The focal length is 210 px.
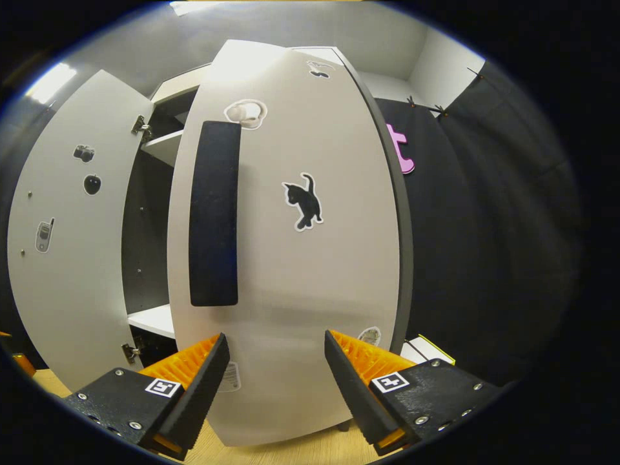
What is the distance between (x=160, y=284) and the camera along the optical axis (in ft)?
1.348

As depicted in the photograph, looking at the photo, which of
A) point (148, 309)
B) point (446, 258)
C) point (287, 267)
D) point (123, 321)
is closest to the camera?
point (287, 267)

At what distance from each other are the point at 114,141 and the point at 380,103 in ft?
3.635

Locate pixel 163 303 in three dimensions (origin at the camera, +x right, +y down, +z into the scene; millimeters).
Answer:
(-376, 217, 411)

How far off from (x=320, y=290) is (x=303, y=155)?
0.165 metres

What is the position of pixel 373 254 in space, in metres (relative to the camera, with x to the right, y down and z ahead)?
(0.072, 0.027, 0.221)

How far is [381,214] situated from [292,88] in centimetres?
23.4

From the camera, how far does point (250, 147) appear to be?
201 mm

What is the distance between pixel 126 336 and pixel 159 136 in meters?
0.563

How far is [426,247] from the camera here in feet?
2.233

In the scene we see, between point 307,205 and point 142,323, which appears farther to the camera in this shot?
point 142,323

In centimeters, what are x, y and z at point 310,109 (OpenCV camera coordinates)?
(0.9, -18.5, 22.9)

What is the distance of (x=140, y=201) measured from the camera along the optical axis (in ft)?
1.138

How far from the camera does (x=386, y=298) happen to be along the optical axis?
0.219 m

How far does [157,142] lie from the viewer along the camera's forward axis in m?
0.330

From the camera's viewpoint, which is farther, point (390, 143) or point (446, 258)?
point (446, 258)

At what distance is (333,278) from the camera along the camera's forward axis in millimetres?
207

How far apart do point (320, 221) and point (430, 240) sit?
25.61 inches

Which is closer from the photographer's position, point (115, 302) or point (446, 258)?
point (115, 302)

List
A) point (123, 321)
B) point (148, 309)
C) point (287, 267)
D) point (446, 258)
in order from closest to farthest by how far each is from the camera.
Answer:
point (287, 267)
point (123, 321)
point (148, 309)
point (446, 258)

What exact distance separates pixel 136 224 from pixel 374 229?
465mm

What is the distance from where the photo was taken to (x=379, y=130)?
25.3 cm

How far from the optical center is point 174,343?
1.325 ft
